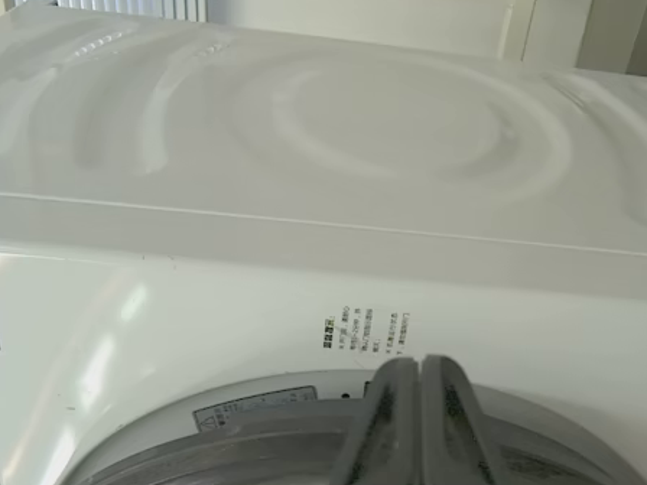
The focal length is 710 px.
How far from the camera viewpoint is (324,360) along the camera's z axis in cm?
40.7

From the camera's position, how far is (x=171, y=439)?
421mm

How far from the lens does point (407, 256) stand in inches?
16.01

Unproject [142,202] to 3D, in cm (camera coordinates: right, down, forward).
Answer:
(-10.7, -2.3, 44.5)

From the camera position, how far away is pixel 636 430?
41.4cm

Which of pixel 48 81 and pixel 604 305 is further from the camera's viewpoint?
pixel 48 81

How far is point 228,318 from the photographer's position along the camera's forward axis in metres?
0.40

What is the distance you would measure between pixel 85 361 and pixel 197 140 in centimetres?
18.6

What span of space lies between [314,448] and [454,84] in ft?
1.37

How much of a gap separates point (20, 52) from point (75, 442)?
383mm

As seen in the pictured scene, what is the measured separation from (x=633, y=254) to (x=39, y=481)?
407 mm

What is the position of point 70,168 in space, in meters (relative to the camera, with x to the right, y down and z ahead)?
(-0.160, -0.046, 0.479)

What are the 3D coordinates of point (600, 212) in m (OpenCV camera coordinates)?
(0.187, -0.021, 0.469)

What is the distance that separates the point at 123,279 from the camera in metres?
0.40

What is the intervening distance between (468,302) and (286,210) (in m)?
0.13

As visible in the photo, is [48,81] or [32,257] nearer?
[32,257]

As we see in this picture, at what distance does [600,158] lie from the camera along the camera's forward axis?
55.9 centimetres

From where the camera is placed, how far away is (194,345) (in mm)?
410

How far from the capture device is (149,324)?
1.333 ft

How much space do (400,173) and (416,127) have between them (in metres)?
0.09
